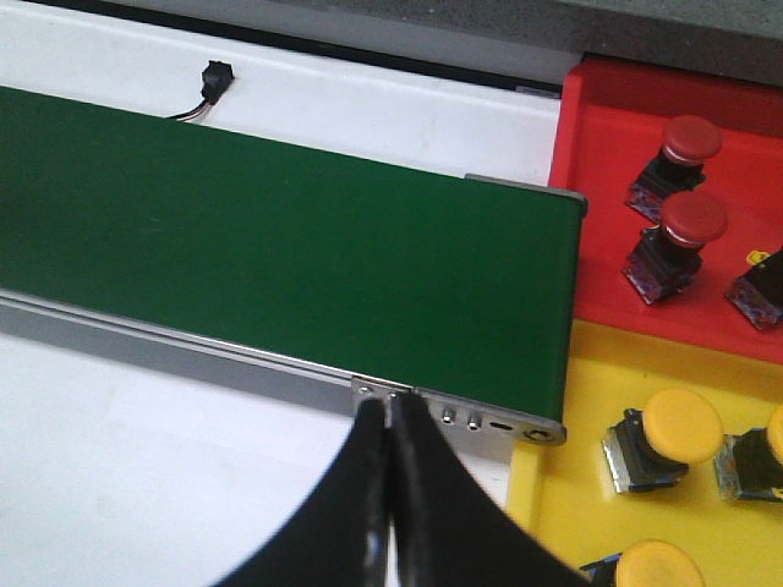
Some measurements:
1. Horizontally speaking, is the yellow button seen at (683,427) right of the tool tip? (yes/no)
yes
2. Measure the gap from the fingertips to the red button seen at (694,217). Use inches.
12.2in
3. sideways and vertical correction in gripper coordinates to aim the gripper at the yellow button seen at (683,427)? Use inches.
right: 5.4in and down: 3.9in
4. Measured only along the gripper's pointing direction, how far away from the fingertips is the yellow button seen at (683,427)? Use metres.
0.152m
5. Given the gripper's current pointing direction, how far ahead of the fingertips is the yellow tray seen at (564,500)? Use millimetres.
183mm
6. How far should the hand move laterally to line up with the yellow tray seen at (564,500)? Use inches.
right: 3.8in
